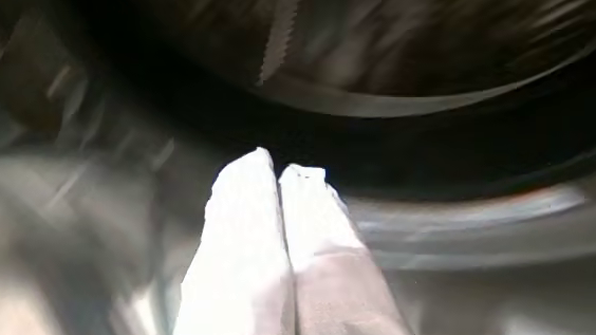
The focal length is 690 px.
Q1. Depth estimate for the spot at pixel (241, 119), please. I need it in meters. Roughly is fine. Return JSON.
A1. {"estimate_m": 0.63}

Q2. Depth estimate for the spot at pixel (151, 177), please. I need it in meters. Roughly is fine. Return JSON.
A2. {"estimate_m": 0.59}

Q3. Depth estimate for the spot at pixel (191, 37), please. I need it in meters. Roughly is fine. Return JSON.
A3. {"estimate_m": 0.64}

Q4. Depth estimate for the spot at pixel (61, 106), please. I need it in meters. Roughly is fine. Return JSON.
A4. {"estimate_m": 0.56}

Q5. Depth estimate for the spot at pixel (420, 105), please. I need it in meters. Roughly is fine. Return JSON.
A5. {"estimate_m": 0.64}

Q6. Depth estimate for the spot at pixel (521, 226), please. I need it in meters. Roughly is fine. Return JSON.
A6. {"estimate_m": 0.60}

